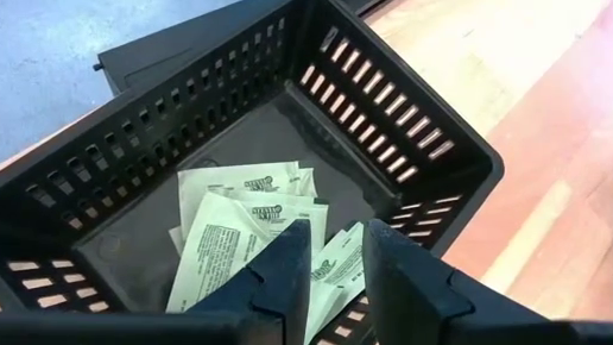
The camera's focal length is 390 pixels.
(1) i need the depth for the black slotted tray at column 405, row 108
Give it in inches. Digits only.
Solution: 6.6
(2) depth check: pixel column 498, row 12 beyond pixel column 213, row 146? Answer yes or no.
Solution: yes
(3) Give the depth of pixel column 332, row 10 relative to the camera. Give it in inches. Digits only.
Solution: 6.4
(4) Distance of pixel column 476, row 224 from the lens in inches? Digits only.
Solution: 8.2
